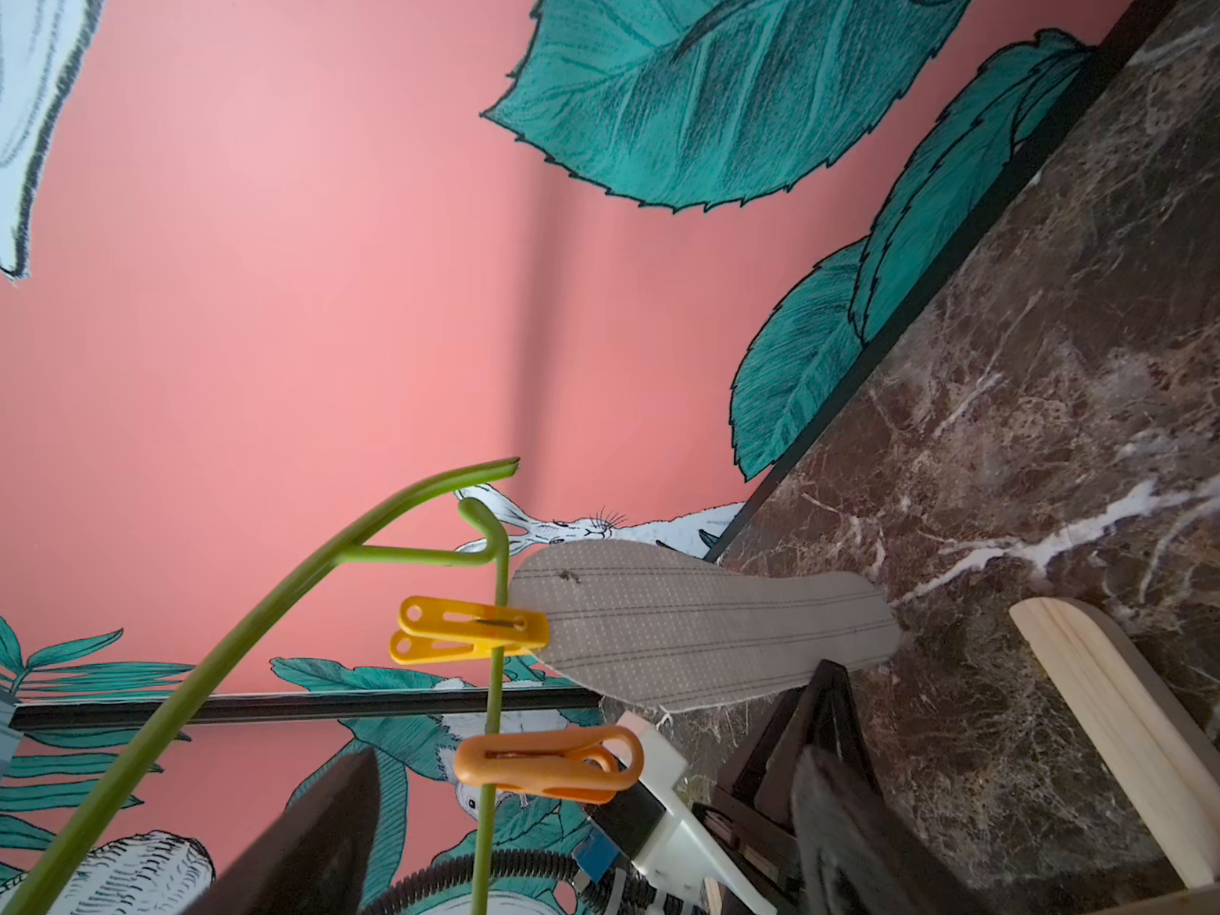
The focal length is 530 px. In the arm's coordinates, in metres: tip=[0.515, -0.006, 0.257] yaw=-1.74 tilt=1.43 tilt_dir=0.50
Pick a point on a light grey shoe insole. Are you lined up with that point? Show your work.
Light grey shoe insole: pixel (688, 634)
Where the gripper would land if lowered straight down: right of the image
Error right in the image ~ -0.121 m
Error up in the image ~ 0.044 m
Image right, in the arm's axes = (cos(yaw), sin(yaw)) = (cos(-1.74), sin(-1.74)) = (-0.168, -0.986)
Image up, in the arm's axes = (-sin(yaw), cos(yaw)) = (0.986, -0.168)
Move = error right * image right + error up * image up = -0.121 * (-0.168, -0.986) + 0.044 * (0.986, -0.168) = (0.064, 0.112) m
New position = tip + move = (0.515, -0.006) + (0.064, 0.112) = (0.579, 0.106) m
Distance to move = sqrt(0.064**2 + 0.112**2) = 0.129 m
Lined up (within 0.02 m)? 0.129 >= 0.02, so no
